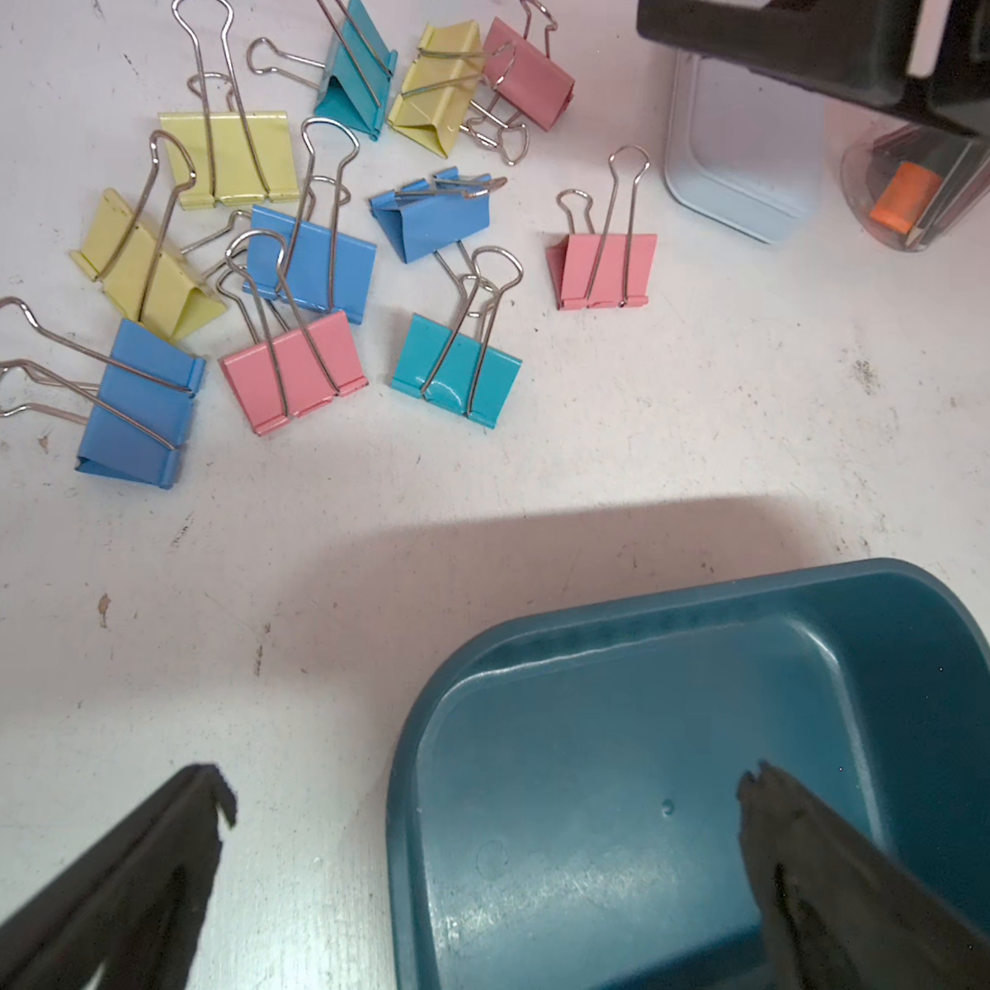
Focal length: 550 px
(1) quick one: in the image, would the pink binder clip at (301, 369) go down or up to get to the yellow clip at (427, 115)?
[A] down [B] up
Solution: [B] up
(2) Picture-wise, does getting the pink binder clip at (301, 369) to the blue clip at (427, 214) require moving it down or up?
[A] down [B] up
Solution: [B] up
